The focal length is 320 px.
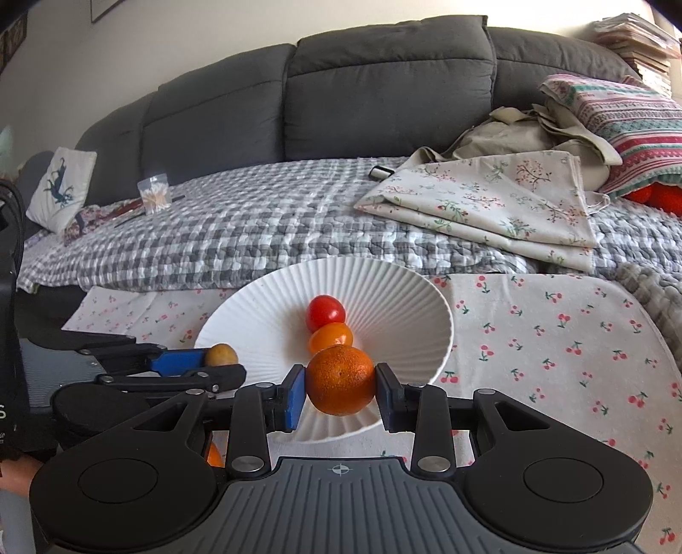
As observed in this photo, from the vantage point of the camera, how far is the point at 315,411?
215 millimetres

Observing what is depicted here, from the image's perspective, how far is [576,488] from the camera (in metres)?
0.039

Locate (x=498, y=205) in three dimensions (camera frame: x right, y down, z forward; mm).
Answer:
(215, -123, 390)

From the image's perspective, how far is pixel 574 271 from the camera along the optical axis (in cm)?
29.0

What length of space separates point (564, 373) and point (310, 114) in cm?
83.8

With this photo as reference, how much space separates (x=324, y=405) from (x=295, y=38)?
1.203 m

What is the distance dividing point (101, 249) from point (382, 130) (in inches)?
27.20

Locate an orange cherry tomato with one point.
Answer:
[330, 337]

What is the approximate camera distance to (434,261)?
1.115ft

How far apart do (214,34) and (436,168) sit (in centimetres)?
111.8

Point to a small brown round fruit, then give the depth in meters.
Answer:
(221, 355), 0.216 meters

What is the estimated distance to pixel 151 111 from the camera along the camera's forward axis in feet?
3.015

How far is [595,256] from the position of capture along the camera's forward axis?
0.289 meters

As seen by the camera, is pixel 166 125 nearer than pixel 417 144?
No

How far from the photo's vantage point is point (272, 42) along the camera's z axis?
86.4 centimetres

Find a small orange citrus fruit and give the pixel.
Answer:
[341,379]

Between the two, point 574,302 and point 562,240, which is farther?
point 562,240

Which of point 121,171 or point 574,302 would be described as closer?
point 574,302

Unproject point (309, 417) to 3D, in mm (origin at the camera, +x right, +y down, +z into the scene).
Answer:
(-22, 84, 205)

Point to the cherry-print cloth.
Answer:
[554, 341]

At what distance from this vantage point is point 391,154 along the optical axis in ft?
2.408

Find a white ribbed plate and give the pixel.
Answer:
(401, 294)

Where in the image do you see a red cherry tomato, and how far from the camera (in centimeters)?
(325,312), 28.3 centimeters
